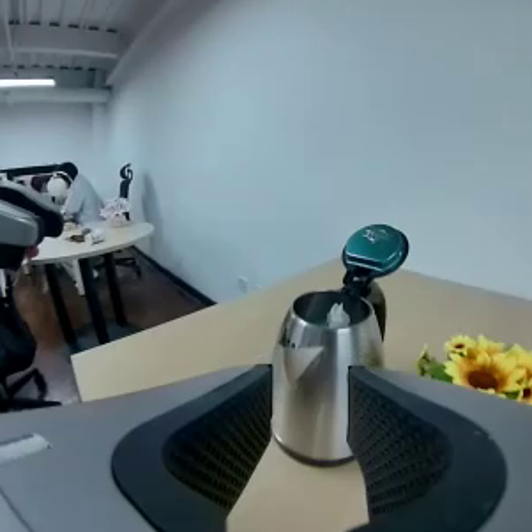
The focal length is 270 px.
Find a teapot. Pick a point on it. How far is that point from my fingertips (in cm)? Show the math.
Where the fingertips would meet: at (289, 366), depth ≈ 10.7 cm
Teapot: at (313, 393), depth ≈ 26.5 cm
Ahead = object depth - fingertip depth = 26.5 - 10.7 = 15.8 cm
Right of the fingertips ≈ 1.6 cm
Down from the fingertips ≈ 11.2 cm
Distance = sqrt(ahead^2 + right^2 + down^2) = sqrt(15.8^2 + 1.6^2 + 11.2^2) = 19.4 cm
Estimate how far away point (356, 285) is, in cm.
32.8
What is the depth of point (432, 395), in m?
0.08
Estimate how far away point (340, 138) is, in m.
1.08
